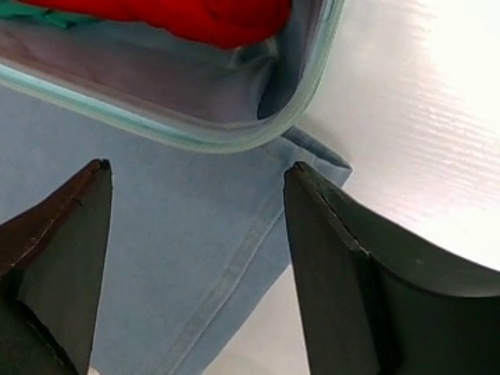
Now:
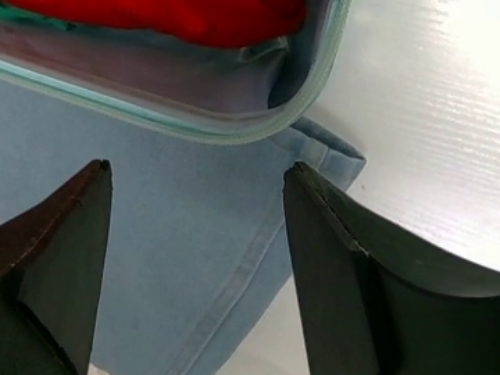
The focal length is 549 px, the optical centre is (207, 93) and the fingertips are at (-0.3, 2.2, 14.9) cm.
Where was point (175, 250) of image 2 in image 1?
[166, 252]
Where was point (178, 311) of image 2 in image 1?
[167, 311]
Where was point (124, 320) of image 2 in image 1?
[114, 319]
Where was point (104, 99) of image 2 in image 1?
[100, 105]
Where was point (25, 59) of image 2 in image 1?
[24, 63]
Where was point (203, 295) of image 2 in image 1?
[192, 296]
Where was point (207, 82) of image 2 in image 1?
[199, 90]
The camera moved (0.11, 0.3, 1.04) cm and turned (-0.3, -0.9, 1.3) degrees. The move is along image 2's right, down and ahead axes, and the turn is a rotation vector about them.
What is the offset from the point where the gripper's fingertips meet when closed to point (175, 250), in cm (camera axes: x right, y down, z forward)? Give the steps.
In image 1: (166, 252)
Lens distortion: small
Corrected for the turn = (166, 252) rotated by (0.3, 0.9, -1.3) degrees = (178, 250)
Shift in x = 178 - 175 = 3 px, too small to triangulate
Estimated depth ~ 32.1 cm
Right of the camera = (x - centre x) * depth / focal length = (175 - 207) * 32.1 / 549 = -1.9 cm
Down from the camera = (y - centre y) * depth / focal length = (250 - 93) * 32.1 / 549 = 9.2 cm
Offset = (right, down, depth) - fingertips = (-1.9, 9.2, 32.1) - (-0.3, 2.2, 14.9) = (-1.6, 7.0, 17.2) cm
Between the fingers? no
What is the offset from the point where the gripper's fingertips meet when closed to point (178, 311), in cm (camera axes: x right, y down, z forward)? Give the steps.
In image 1: (167, 311)
Lens distortion: small
Corrected for the turn = (167, 311) rotated by (0.3, 0.9, -1.3) degrees = (181, 308)
Shift in x = 181 - 178 = 3 px, too small to triangulate
Estimated depth ~ 32.6 cm
Right of the camera ~ -1.7 cm
Down from the camera ~ 13.1 cm
Offset = (right, down, depth) - fingertips = (-1.7, 13.1, 32.6) - (-0.3, 2.2, 14.9) = (-1.4, 10.9, 17.7) cm
Between the fingers? no
